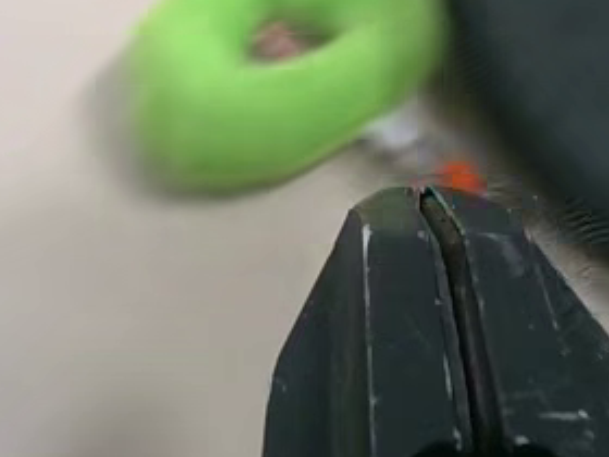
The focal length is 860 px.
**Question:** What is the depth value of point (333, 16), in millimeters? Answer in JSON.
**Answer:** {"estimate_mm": 187}

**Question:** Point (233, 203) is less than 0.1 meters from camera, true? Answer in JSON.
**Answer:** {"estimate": false}

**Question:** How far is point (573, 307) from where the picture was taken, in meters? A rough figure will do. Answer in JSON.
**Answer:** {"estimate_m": 0.07}

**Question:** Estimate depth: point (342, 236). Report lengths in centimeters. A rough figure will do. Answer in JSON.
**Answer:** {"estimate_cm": 8}

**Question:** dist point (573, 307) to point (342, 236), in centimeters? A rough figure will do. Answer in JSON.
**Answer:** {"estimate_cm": 2}

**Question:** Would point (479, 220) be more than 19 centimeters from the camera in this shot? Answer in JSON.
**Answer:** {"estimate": false}

